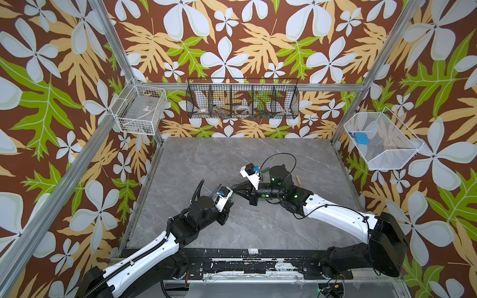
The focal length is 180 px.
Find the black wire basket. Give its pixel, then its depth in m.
(218, 97), 1.015 m
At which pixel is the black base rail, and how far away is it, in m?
(233, 264), 0.770 m
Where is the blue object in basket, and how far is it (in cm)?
(361, 138), 87.4 cm
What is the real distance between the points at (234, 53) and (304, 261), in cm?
97.2
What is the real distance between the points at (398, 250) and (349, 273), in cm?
40.2
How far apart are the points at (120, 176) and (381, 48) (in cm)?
133.5
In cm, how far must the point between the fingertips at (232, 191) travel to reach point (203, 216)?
16.3
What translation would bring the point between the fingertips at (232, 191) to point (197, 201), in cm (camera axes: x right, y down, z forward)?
-11.1, 1.2, -12.6
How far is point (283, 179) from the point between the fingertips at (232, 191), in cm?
22.2
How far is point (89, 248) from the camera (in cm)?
66.8
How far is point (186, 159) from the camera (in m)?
1.14
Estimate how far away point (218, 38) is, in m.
0.78
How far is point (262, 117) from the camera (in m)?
0.95
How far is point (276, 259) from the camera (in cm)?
78.3
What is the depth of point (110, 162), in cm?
78.2
